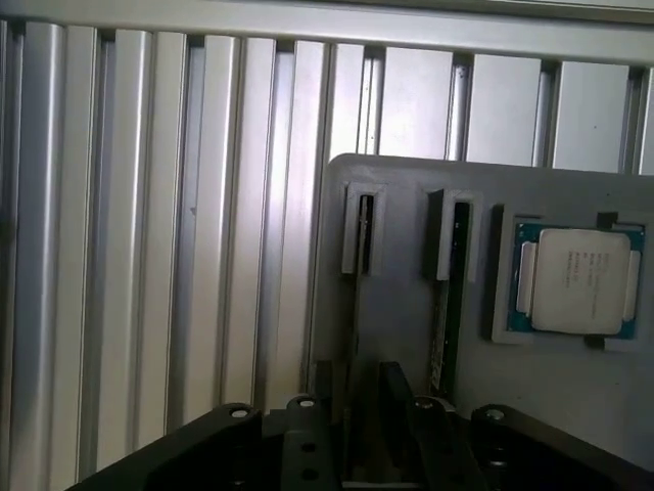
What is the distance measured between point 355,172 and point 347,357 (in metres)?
0.08

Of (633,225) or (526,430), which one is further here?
(633,225)

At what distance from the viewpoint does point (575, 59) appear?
0.18 metres

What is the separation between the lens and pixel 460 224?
15.4 centimetres

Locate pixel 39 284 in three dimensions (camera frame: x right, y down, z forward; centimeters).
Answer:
(-13.4, 1.6, 18.5)

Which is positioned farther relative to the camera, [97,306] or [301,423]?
[97,306]

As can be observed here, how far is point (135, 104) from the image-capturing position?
0.599 feet

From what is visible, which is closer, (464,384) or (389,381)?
(389,381)

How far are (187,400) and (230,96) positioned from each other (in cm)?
14.3

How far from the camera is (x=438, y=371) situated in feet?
0.54

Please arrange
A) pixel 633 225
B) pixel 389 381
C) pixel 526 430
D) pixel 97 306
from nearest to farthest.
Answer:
pixel 526 430, pixel 389 381, pixel 633 225, pixel 97 306

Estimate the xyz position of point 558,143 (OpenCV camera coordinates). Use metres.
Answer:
(0.105, -0.048, 0.181)

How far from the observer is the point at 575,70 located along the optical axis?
180 millimetres

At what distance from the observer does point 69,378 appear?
187 mm

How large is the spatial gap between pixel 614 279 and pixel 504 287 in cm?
4.4

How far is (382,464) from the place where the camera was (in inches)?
7.05

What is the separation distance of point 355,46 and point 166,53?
0.282ft

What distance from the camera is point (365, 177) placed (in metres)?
0.17

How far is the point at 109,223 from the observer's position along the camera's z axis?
0.608 feet

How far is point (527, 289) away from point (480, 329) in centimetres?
2.7

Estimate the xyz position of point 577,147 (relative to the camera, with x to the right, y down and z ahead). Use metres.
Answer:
(0.114, -0.046, 0.181)

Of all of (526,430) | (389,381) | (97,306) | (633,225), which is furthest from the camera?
(97,306)

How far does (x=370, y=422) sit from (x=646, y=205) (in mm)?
154
